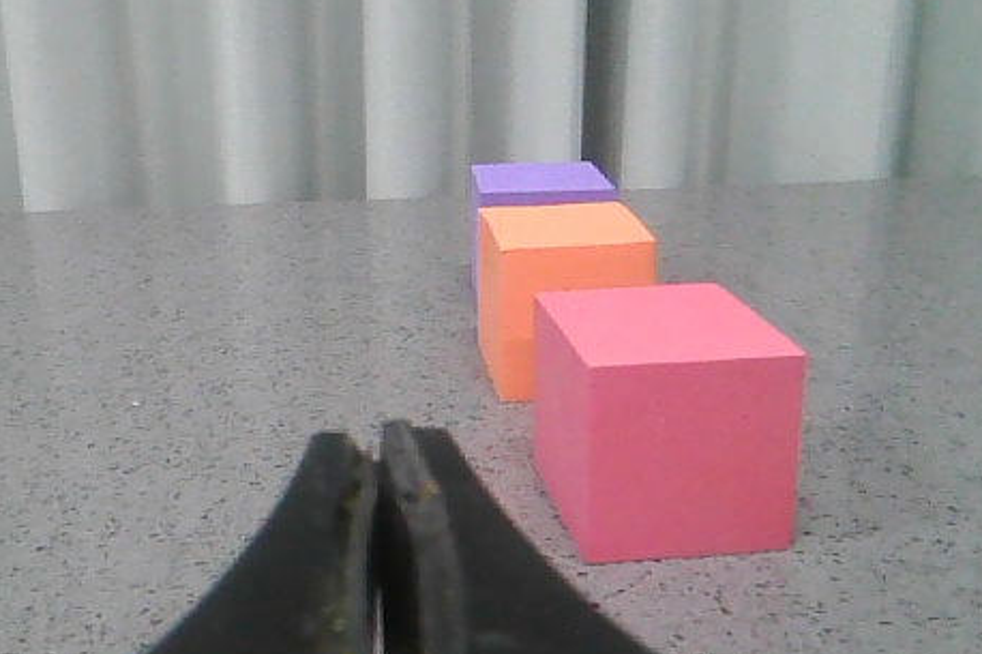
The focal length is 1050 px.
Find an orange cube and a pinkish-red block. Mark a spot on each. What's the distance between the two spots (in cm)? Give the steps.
Orange cube: pixel (579, 245), depth ≈ 38.3 cm
Pinkish-red block: pixel (670, 389), depth ≈ 28.2 cm
Offset in the image plane ≈ 4.0 cm
Depth offset = 38.3 - 28.2 = 10.1 cm
Straight-line distance = sqrt(offset in the image plane^2 + depth offset^2) = sqrt(4.0^2 + 10.1^2) = 10.9 cm
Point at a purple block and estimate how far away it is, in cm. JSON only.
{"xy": [498, 181], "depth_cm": 49.0}
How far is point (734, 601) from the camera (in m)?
0.279
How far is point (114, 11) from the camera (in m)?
0.703
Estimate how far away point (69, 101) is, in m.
0.698
